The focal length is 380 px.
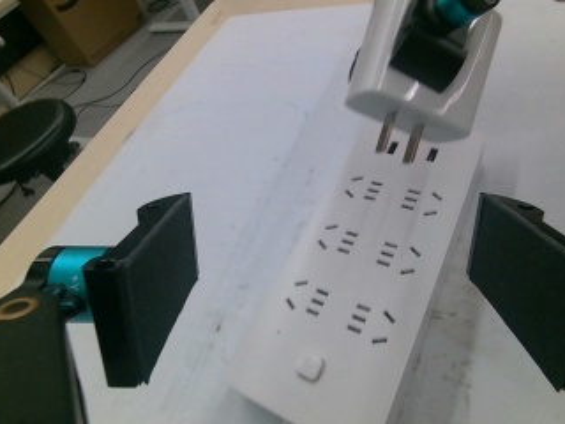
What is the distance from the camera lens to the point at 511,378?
19.0cm

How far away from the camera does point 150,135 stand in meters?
0.422

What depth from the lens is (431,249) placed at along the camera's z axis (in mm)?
214

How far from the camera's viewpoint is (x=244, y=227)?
0.303m

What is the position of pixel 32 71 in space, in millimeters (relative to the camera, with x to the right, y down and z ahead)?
(-1406, -792, 2205)

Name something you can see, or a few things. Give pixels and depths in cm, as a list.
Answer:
- power strip (366, 265): 22.0 cm

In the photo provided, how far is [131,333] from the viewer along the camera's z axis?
7.5cm

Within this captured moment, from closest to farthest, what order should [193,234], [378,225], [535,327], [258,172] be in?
1. [535,327]
2. [193,234]
3. [378,225]
4. [258,172]

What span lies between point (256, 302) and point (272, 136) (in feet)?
0.545

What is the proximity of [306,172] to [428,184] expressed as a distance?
0.357ft

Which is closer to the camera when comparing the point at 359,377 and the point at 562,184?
the point at 359,377

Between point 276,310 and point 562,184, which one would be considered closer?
point 276,310

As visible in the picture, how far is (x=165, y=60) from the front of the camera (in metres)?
0.563

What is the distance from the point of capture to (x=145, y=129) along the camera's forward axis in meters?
0.431

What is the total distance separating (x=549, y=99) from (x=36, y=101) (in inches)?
49.79

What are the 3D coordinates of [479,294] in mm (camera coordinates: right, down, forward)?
(116, 48, 220)

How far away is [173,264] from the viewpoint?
0.310 feet

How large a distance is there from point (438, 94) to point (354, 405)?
14.2 centimetres
